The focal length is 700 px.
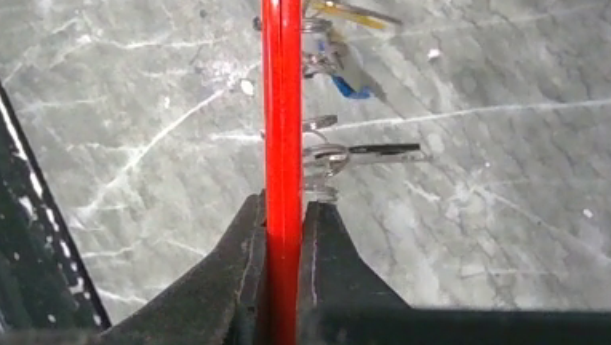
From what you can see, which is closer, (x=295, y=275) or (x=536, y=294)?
(x=295, y=275)

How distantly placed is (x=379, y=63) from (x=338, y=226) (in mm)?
215

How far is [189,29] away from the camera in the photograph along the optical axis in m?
0.358

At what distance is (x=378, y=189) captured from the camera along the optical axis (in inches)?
13.18

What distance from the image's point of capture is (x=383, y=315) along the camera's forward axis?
3.6 centimetres

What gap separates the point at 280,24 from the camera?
0.366 feet

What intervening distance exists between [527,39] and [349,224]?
0.121 metres

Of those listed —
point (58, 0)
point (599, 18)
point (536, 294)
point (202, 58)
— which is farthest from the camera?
point (58, 0)

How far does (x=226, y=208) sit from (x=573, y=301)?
173 millimetres

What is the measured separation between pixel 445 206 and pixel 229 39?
136mm

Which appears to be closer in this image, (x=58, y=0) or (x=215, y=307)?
(x=215, y=307)

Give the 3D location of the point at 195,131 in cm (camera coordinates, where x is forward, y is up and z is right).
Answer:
(36.3, 2.2, -5.7)

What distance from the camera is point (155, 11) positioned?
1.191ft

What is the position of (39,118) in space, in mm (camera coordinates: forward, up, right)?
(393, 31, -150)

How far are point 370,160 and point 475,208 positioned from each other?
54 millimetres

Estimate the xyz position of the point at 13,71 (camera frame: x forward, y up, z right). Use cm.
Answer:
(39.6, 5.8, -16.6)

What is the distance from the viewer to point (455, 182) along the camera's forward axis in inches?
12.71

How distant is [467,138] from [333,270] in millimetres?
232

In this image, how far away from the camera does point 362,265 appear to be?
103mm

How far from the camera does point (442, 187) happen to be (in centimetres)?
32.5

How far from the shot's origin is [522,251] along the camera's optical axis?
316mm

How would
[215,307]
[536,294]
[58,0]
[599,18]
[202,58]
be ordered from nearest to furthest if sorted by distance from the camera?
[215,307] → [599,18] → [536,294] → [202,58] → [58,0]

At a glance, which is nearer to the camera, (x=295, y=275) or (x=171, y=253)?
(x=295, y=275)
